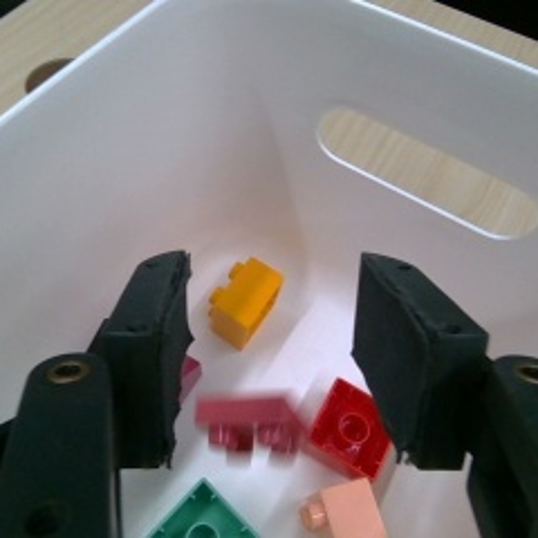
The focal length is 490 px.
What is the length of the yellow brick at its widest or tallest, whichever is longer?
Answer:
4.2cm end to end.
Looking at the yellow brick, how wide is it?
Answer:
Probably around 2.3cm.
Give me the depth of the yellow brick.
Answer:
Depth: 21.9cm.
